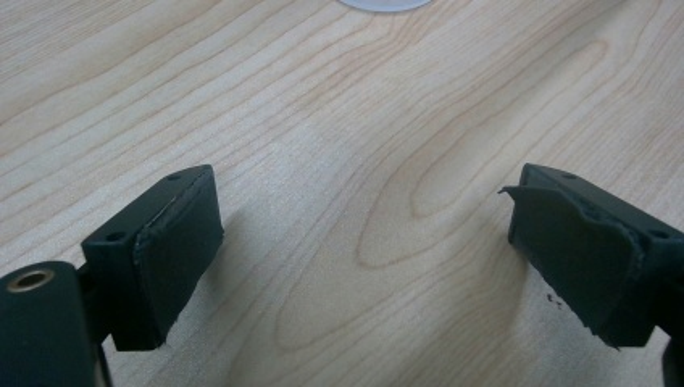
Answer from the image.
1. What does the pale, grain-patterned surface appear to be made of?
It appears to be made of wood or a wood-look laminate.
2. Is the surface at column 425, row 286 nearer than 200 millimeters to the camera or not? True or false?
True.
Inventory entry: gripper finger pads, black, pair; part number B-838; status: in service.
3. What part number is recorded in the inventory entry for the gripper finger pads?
The recorded part number is B-838.
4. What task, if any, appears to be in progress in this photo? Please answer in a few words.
No clear task; nothing is being grasped
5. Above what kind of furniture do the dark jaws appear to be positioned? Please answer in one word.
Table
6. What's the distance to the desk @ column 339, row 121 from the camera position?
Somewhere near 117 millimeters.
